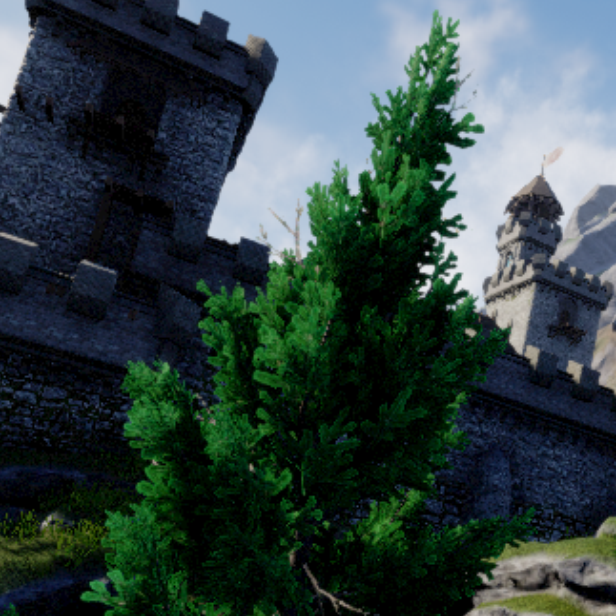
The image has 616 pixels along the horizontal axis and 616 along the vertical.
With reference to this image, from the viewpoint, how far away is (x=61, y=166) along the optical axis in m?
30.3

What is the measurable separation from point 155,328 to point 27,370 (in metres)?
4.91

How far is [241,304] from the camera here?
17.2 ft

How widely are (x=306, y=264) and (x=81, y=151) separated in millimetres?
29024

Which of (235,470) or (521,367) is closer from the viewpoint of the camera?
(235,470)

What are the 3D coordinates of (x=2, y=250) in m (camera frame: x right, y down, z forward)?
(-10.95, -1.86, 23.29)

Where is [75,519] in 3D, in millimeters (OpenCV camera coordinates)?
(-6313, 5765, 16089)

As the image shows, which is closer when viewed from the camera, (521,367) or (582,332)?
(521,367)

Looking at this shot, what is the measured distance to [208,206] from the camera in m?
32.1

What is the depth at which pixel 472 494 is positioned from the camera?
100 ft

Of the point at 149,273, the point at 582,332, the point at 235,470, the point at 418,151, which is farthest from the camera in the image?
the point at 582,332

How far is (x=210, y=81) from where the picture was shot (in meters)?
33.2

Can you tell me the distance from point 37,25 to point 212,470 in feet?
110

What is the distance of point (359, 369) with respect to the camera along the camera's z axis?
430cm

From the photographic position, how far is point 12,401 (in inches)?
905

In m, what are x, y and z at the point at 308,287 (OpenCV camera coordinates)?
(0.01, -0.12, 4.39)

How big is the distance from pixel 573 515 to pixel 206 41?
103 feet

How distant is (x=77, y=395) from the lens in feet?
77.8

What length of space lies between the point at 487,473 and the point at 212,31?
26051 millimetres

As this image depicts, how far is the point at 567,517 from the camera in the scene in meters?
32.3

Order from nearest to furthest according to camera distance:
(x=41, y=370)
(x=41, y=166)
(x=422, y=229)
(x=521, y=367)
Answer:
1. (x=422, y=229)
2. (x=41, y=370)
3. (x=41, y=166)
4. (x=521, y=367)

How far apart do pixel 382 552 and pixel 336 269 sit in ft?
8.28

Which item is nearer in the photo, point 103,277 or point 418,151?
point 418,151
